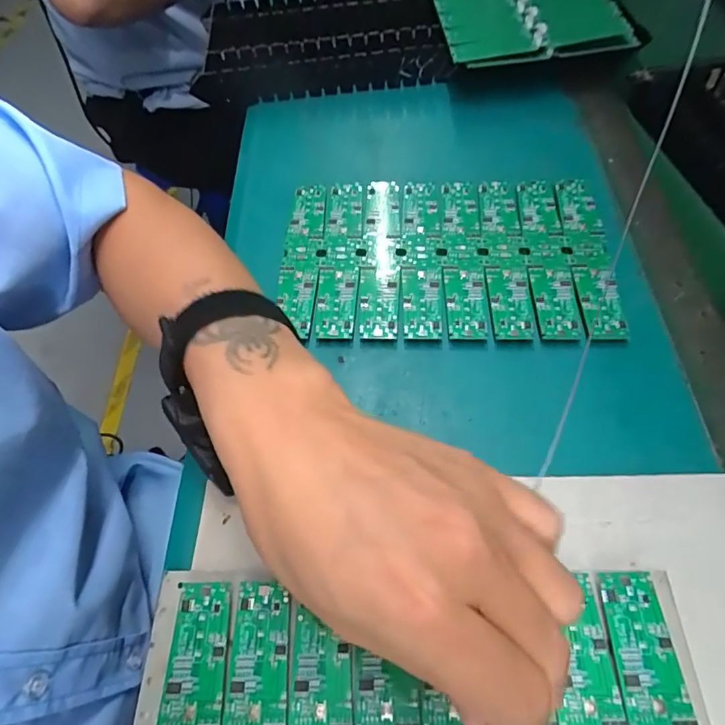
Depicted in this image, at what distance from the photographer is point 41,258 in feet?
0.872

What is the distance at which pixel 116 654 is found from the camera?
32.9cm

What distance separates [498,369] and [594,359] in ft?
0.193

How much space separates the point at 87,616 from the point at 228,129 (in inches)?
25.55

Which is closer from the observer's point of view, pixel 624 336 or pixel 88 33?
pixel 624 336

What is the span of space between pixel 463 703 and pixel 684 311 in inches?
11.48

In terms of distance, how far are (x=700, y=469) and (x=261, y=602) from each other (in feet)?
0.793

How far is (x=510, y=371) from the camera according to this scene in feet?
1.062

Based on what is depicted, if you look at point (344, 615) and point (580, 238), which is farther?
point (580, 238)

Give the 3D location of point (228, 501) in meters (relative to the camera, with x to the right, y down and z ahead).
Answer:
(-0.074, 0.077, 0.275)

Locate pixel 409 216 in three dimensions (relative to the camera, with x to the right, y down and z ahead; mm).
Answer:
(35, -111, 379)

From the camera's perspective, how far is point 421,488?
16.8 cm

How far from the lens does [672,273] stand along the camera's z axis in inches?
13.54

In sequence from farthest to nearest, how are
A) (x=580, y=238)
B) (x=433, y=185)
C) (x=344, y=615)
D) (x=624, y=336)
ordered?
(x=433, y=185), (x=580, y=238), (x=624, y=336), (x=344, y=615)

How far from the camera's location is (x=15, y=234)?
249mm

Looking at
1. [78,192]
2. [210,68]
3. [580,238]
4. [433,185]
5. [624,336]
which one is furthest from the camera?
[210,68]

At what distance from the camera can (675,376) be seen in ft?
0.997

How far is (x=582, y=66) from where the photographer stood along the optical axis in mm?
439

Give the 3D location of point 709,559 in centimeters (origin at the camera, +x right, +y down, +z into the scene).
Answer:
(17.3, 9.8, 24.8)

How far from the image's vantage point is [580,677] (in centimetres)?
22.1

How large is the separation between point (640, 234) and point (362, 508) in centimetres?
31.1

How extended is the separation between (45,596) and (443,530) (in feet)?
0.819

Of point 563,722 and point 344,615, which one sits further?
point 563,722
